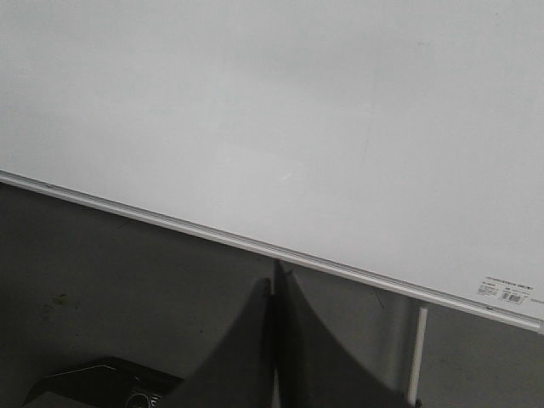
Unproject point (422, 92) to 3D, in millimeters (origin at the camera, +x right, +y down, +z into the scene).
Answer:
(127, -85, 352)

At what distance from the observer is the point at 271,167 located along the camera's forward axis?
42.5 cm

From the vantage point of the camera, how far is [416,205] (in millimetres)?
408

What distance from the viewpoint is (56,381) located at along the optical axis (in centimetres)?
92.7

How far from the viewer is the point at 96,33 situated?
393 mm

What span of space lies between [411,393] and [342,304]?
27.0 centimetres

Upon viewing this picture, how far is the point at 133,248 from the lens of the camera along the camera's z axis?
119.9 cm

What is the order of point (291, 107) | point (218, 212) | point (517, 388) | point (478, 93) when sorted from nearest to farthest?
1. point (478, 93)
2. point (291, 107)
3. point (218, 212)
4. point (517, 388)

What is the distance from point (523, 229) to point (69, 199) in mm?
495

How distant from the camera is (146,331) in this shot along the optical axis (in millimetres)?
1114

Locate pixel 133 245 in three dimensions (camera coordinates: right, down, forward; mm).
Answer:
(-390, 146, 1201)

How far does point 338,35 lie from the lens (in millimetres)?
344

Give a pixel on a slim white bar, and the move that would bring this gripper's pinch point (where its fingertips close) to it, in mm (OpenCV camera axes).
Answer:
[416,354], offset (339, 338, 861)

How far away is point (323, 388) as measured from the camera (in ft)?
0.211

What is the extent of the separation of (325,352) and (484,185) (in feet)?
1.175

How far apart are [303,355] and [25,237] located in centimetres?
134.3

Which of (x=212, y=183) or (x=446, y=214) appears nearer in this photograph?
(x=446, y=214)

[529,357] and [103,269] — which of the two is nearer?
[529,357]
